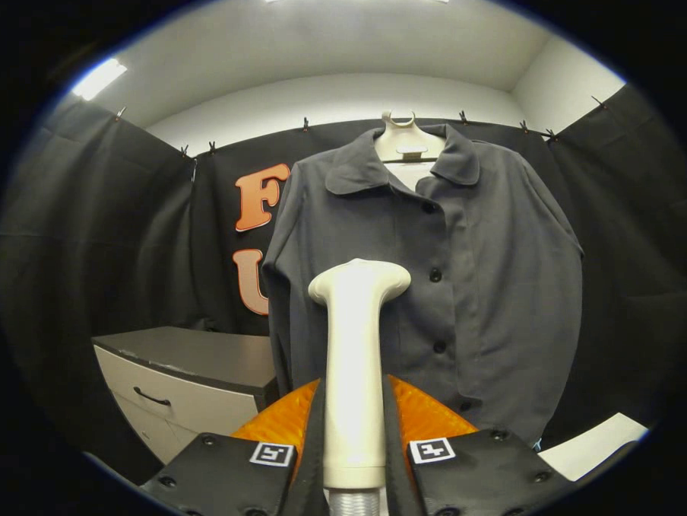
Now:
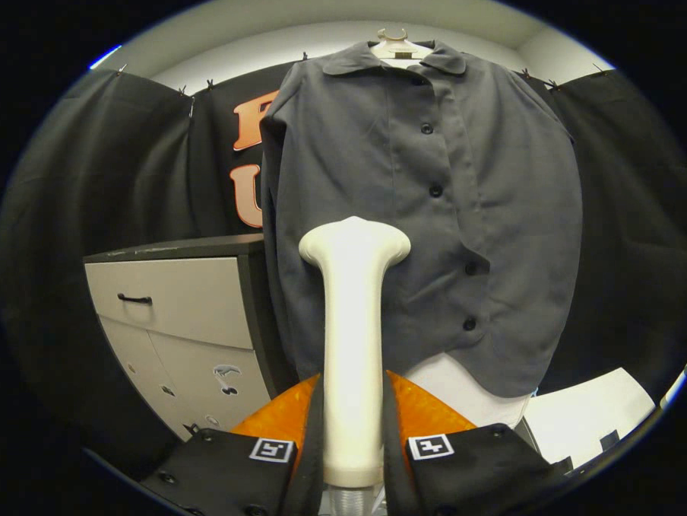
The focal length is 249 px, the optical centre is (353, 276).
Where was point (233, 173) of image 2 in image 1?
[236, 256]
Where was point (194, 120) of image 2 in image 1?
[196, 187]
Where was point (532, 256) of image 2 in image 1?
[527, 384]
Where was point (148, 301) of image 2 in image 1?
[167, 403]
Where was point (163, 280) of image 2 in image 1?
[178, 395]
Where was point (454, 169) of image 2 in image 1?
[460, 318]
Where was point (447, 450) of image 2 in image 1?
on the gripper
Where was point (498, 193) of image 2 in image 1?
[501, 334]
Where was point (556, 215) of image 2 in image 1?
[555, 345]
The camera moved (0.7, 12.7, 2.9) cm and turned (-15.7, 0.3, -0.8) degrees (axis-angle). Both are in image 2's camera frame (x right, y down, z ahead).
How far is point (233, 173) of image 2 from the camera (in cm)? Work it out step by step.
Same point in image 1: (236, 256)
Lens distortion: too large to triangulate
Estimated depth ≈ 93.6 cm
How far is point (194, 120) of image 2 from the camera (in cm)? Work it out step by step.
Same point in image 1: (196, 187)
Lens distortion: too large to triangulate
Estimated depth ≈ 80.6 cm
